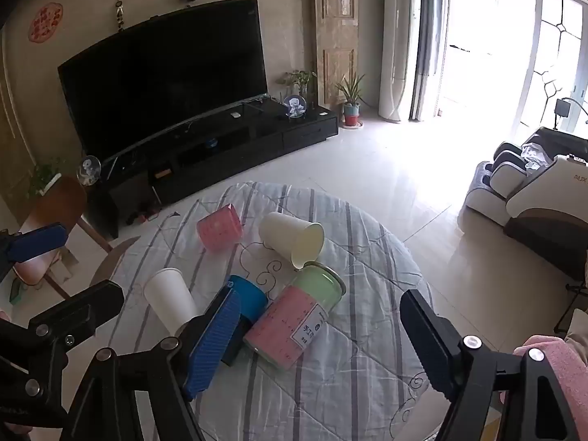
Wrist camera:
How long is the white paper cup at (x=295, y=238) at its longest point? 10.1 cm
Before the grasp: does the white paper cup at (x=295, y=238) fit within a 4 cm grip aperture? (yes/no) no
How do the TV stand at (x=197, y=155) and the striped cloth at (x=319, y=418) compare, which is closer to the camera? the striped cloth
